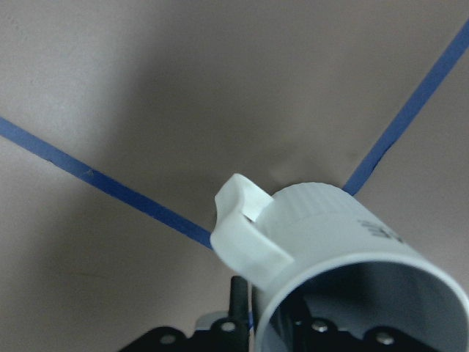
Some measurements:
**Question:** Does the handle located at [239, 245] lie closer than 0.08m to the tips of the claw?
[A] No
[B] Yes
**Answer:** [B]

